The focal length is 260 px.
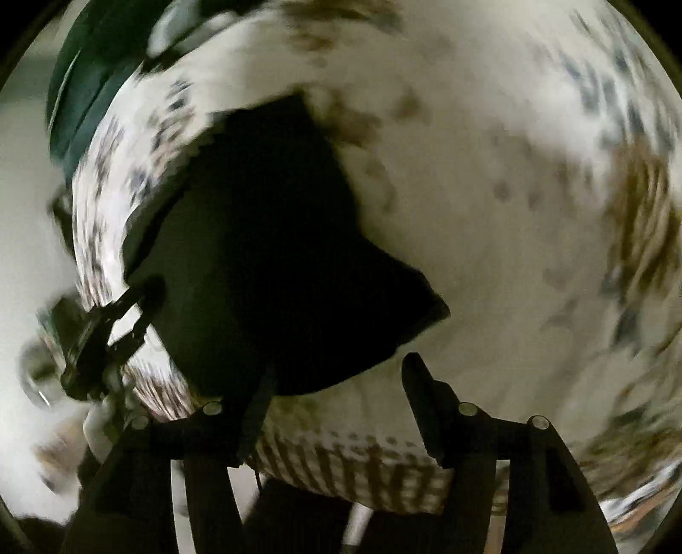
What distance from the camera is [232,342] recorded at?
219 mm

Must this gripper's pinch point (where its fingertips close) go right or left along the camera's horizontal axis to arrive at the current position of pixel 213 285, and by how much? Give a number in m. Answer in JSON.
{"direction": "left", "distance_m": 0.111}

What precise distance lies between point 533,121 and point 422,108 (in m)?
0.072

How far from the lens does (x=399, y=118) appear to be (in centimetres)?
13.4

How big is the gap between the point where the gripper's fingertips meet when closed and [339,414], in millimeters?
89

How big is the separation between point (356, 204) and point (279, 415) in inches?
7.72

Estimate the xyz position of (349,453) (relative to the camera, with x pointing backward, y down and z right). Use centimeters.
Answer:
(-19.8, 14.1, 1.0)

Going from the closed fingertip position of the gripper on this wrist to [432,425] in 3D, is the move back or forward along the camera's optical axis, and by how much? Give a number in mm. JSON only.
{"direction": "back", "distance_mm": 55}

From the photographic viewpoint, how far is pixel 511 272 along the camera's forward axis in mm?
124

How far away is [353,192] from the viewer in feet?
0.511

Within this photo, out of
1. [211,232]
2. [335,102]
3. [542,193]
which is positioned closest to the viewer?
[542,193]

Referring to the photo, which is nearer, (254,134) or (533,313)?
(533,313)

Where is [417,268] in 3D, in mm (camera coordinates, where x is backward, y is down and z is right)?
(-148, -13, 46)

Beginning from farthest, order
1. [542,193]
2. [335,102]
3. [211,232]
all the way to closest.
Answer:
[211,232] → [335,102] → [542,193]

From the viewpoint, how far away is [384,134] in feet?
0.464

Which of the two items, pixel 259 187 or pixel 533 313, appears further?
pixel 259 187

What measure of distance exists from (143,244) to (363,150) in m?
0.267

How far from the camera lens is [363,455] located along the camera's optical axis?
19.3 cm

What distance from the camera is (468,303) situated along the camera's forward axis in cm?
13.8

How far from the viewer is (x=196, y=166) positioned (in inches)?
8.09

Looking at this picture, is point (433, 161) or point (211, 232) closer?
point (433, 161)

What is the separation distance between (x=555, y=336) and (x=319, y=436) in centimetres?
20.1

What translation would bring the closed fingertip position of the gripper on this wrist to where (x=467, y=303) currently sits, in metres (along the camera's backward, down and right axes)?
(-0.009, -0.029, 0.073)

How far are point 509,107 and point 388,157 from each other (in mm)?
88

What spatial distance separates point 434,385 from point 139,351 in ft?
1.674

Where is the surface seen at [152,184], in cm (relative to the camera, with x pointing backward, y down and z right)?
(-26.3, -14.0, -24.2)

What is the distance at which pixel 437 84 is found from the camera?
0.388 feet
